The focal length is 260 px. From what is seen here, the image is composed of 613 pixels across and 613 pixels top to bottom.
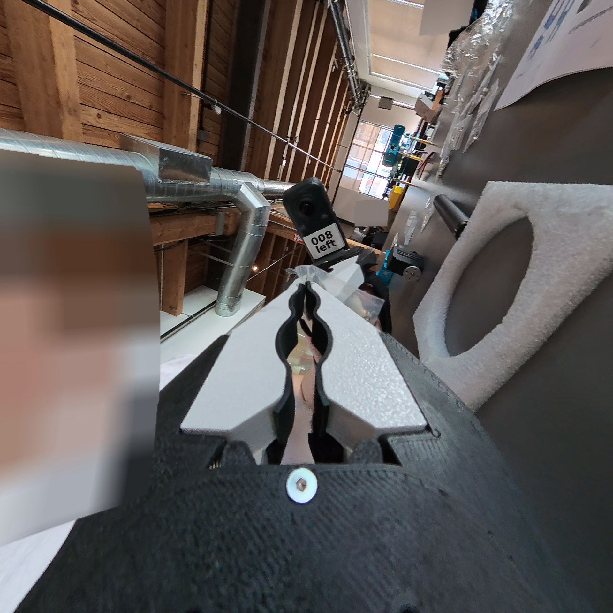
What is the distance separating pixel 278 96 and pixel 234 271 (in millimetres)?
2938

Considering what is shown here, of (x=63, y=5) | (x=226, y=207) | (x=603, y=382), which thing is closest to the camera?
(x=603, y=382)

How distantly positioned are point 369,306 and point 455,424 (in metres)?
0.090

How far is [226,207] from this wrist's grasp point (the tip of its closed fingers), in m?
3.745

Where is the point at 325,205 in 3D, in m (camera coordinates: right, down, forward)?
(0.019, -0.103, 0.264)

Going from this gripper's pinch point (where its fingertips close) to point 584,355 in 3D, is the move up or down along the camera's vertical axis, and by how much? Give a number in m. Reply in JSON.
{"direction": "down", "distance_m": 0.029}

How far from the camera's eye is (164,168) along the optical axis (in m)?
1.990

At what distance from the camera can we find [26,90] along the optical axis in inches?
62.58

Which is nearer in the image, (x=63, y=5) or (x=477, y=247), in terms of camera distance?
(x=477, y=247)

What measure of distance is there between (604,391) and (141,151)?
257.2cm

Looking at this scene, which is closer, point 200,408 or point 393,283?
point 200,408

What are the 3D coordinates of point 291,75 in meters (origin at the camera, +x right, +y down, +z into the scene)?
(-0.263, -4.088, 4.558)

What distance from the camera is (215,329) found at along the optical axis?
11.845 feet

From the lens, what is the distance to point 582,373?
83 millimetres

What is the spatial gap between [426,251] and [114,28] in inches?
121.14

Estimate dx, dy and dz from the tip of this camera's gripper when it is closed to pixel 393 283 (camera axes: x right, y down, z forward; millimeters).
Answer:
(158, -29, 310)

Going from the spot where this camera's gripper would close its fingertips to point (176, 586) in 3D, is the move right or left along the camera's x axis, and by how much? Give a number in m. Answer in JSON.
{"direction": "left", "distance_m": 0.018}

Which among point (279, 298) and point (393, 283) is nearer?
point (279, 298)

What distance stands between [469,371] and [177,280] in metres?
3.707

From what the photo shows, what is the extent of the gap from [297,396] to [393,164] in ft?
2.017

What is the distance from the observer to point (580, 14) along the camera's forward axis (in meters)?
0.148

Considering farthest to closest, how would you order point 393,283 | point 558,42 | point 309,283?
point 393,283
point 558,42
point 309,283

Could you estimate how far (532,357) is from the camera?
0.104 meters

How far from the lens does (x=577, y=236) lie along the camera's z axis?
3.51 inches

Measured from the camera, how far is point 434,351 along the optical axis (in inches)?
6.89

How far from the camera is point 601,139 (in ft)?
0.369

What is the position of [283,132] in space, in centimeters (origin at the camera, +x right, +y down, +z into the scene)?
(-42.9, -331.6, 489.6)
